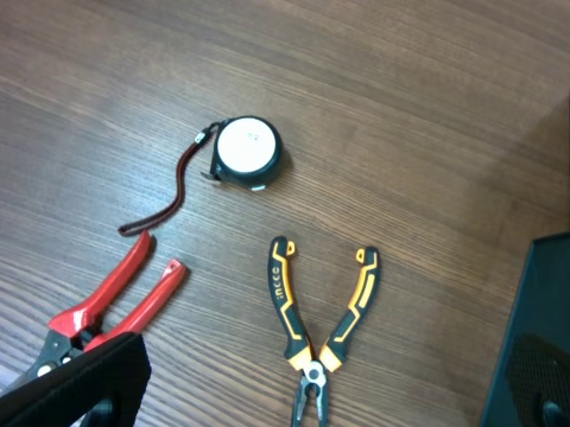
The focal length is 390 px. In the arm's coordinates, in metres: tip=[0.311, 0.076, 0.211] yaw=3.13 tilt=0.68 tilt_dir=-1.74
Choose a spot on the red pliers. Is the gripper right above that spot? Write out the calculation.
Red pliers: at (75, 337)
Spot straight below the gripper: (293, 316)
Error right in the picture ≈ -0.157 m
Error up in the picture ≈ -0.018 m
Picture right, in the arm's axes = (cos(yaw), sin(yaw)) = (cos(3.13), sin(3.13)) = (-1.000, 0.012)
Picture up, in the arm's axes = (-sin(yaw), cos(yaw)) = (-0.012, -1.000)
Move = error right × picture right + error up × picture up = -0.157 × (-1.000, 0.012) + (-0.018) × (-0.012, -1.000) = (0.157, 0.016) m
Goal = tip + move = (0.311, 0.076) + (0.157, 0.016) = (0.468, 0.092) m
Length of the move = √(0.157² + 0.016²) = 0.158 m
Lined up (within 0.02 m)? 0.158 ≥ 0.02, so no
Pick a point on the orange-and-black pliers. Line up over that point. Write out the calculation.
Orange-and-black pliers: at (299, 354)
Spot straight below the gripper: (293, 316)
Error right in the picture ≈ 0.005 m
Error up in the picture ≈ -0.028 m
Picture right, in the arm's axes = (cos(yaw), sin(yaw)) = (cos(3.13), sin(3.13)) = (-1.000, 0.012)
Picture up, in the arm's axes = (-sin(yaw), cos(yaw)) = (-0.012, -1.000)
Move = error right × picture right + error up × picture up = 0.005 × (-1.000, 0.012) + (-0.028) × (-0.012, -1.000) = (-0.005, 0.028) m
Goal = tip + move = (0.311, 0.076) + (-0.005, 0.028) = (0.306, 0.104) m
Length of the move = √((-0.005)² + 0.028²) = 0.028 m
Already lined up (within 0.02 m)? 0.028 ≥ 0.02, so no
